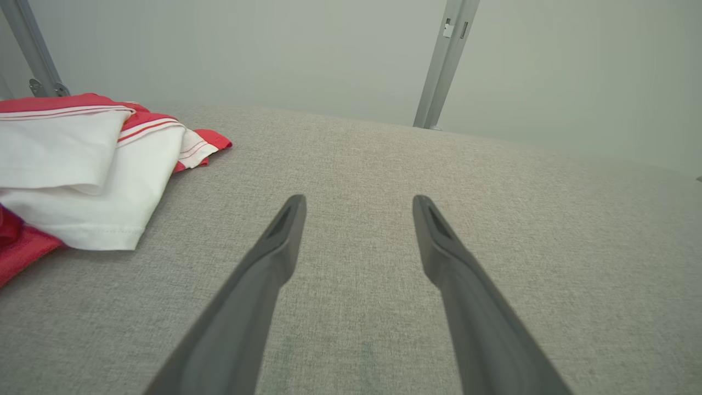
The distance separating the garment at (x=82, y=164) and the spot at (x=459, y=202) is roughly 11.5 inches.
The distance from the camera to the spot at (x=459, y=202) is 10.3 inches.
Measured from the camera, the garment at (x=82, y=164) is 6.4 inches away.
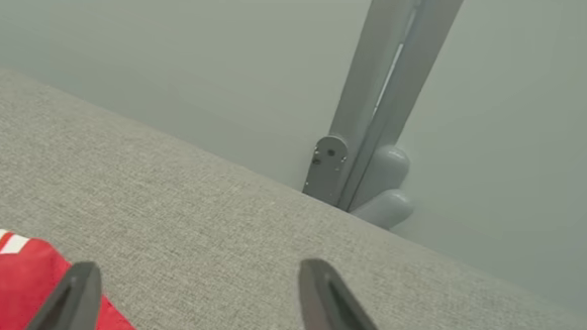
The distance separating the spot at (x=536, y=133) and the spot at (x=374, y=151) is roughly 5.6 inches.
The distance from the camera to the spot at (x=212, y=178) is 9.9 inches.
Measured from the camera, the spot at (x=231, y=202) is 9.4 inches away.
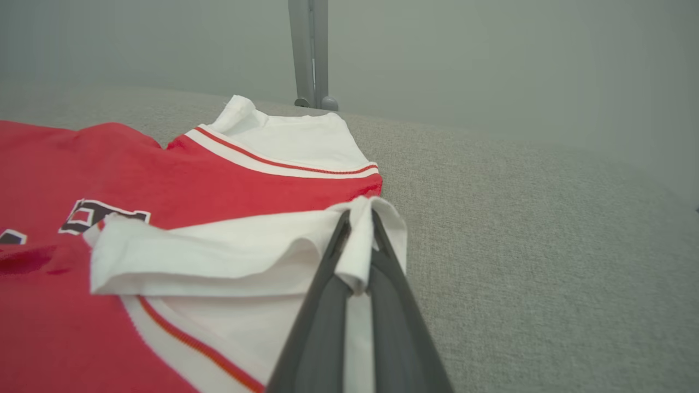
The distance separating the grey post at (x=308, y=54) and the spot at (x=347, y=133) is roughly 14.3 inches.
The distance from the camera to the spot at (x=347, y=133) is 10.1 inches.
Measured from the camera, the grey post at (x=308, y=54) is 21.0 inches away.
